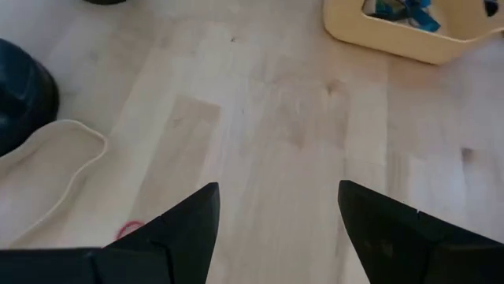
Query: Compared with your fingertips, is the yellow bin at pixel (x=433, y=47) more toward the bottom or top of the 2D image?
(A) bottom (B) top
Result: (B)
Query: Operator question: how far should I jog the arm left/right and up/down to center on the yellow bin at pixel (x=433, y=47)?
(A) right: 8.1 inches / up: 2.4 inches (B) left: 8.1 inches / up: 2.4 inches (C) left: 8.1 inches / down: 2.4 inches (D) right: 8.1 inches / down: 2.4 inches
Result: (A)
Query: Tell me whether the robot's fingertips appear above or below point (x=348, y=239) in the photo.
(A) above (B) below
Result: (A)
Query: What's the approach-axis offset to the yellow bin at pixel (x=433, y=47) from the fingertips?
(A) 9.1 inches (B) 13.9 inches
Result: (A)
